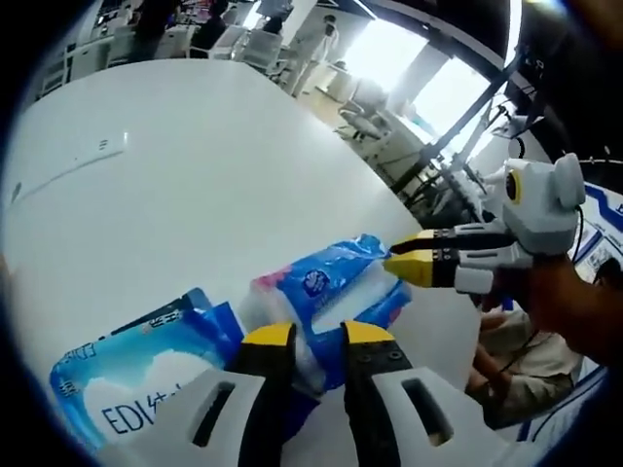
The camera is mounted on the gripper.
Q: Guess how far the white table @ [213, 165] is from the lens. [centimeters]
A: 22.0cm
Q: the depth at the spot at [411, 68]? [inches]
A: 113.5in
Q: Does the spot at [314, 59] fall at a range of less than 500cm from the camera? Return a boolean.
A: true
